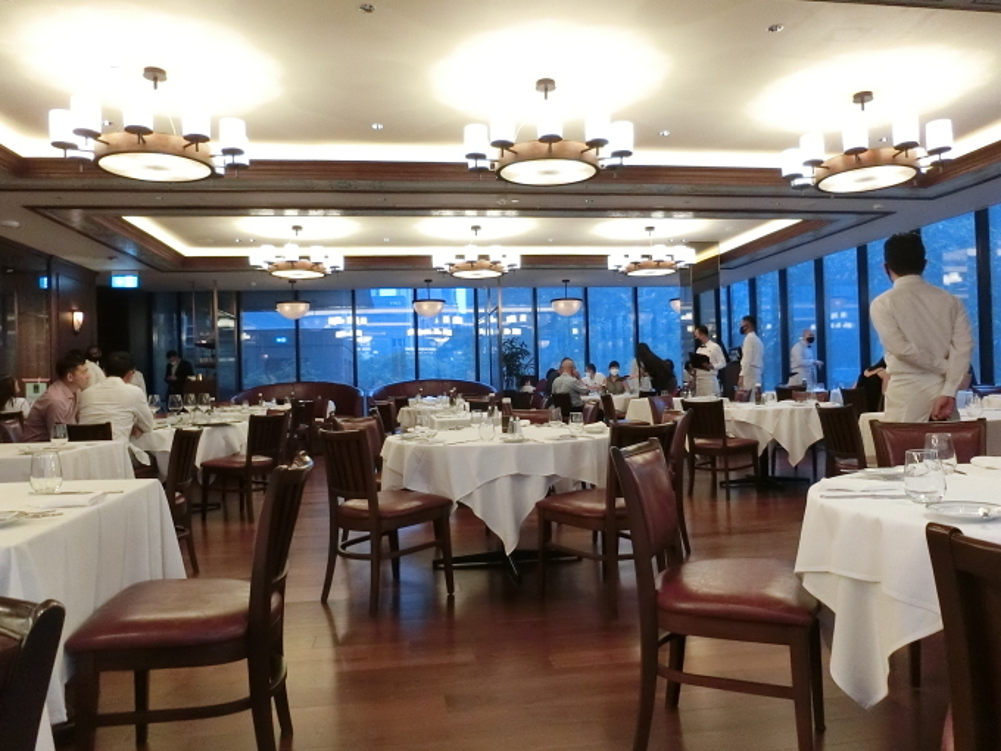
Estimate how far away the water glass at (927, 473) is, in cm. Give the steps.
Edges: (924, 448), (924, 504)
True span ≈ 13.2 cm
Span in the image = 504 − 448 = 56 px
Focal length ≈ 720 px
Distance from the camera = focal length × true span / span in the image = 720 × 13.2 / 56 = 169.7 cm
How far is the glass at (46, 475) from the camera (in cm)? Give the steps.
Edges: (45, 451), (45, 494)
True span ≈ 13.7 cm
Span in the image = 494 − 451 = 43 px
Distance from the camera = focal length × true span / span in the image = 720 × 13.7 / 43 = 229.4 cm
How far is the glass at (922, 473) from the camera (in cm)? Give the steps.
Edges: (925, 449), (925, 504)
True span ≈ 13.1 cm
Span in the image = 504 − 449 = 55 px
Distance from the camera = focal length × true span / span in the image = 720 × 13.1 / 55 = 171.5 cm
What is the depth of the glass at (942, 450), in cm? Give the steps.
Edges: (936, 433), (946, 474)
True span ≈ 12.9 cm
Span in the image = √((946 − 936)² + (474 − 433)²) = 42 px
Distance from the camera = focal length × true span / span in the image = 720 × 12.9 / 42 = 221.1 cm
